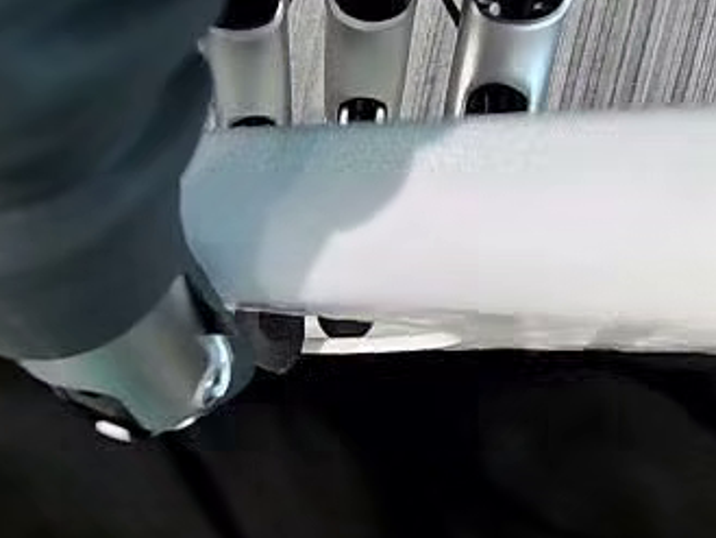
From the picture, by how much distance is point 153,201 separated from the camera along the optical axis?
2.50 inches

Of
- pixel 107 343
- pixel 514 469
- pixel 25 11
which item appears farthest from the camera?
pixel 514 469

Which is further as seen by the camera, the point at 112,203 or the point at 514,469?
the point at 514,469

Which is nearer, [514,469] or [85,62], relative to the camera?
[85,62]

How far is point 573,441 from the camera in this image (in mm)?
174

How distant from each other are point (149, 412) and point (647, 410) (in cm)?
14.0

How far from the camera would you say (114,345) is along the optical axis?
0.07m

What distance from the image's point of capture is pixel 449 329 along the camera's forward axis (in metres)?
0.10

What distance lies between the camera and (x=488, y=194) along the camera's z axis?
81mm

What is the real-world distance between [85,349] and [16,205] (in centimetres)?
2.1

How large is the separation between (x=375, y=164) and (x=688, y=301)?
0.04 meters

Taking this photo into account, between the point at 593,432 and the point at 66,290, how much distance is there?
0.15 metres

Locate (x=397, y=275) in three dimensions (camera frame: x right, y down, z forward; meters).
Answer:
(0.005, 0.001, 0.090)

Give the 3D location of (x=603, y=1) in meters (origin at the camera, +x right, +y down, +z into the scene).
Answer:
(0.206, -0.225, 0.617)

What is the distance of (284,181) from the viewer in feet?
0.29

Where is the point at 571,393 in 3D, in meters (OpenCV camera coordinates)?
(0.055, 0.032, 0.181)

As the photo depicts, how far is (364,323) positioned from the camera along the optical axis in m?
0.12

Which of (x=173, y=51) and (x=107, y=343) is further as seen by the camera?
(x=107, y=343)

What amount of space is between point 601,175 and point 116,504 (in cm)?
14.2

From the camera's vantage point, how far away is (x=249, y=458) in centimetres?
16.7

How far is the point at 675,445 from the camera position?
172 mm

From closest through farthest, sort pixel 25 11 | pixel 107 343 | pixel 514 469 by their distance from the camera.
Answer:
pixel 25 11, pixel 107 343, pixel 514 469

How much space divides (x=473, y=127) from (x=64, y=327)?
0.159ft
